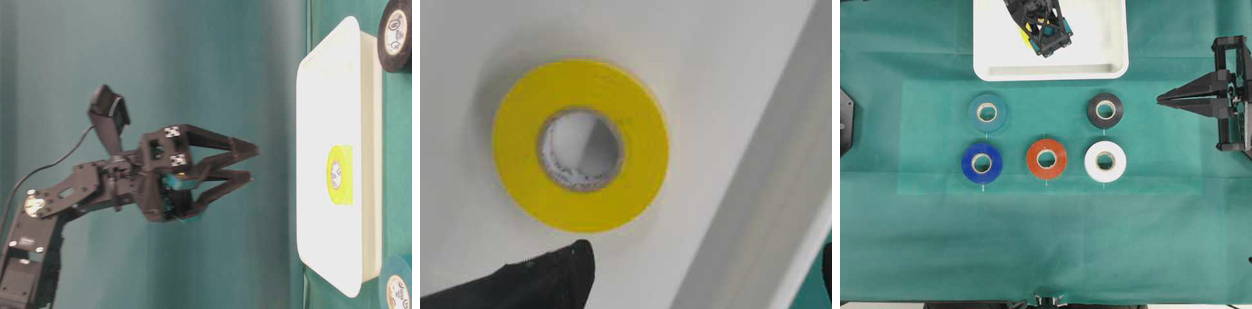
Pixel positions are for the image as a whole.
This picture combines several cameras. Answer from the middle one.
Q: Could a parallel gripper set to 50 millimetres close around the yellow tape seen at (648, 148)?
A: no
